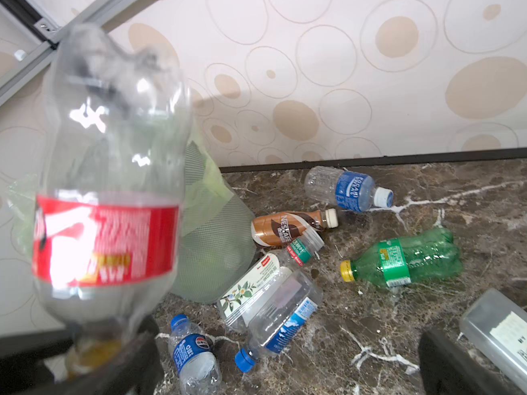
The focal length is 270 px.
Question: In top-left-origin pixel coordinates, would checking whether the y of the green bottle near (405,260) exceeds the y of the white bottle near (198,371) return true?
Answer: no

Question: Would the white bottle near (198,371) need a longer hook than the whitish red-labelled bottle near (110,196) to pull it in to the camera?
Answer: yes

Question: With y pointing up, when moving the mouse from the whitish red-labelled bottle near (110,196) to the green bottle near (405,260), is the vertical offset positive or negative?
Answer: negative

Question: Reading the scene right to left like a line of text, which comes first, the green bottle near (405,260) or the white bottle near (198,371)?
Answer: the green bottle

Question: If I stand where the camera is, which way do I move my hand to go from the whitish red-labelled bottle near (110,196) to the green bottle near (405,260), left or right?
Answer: right

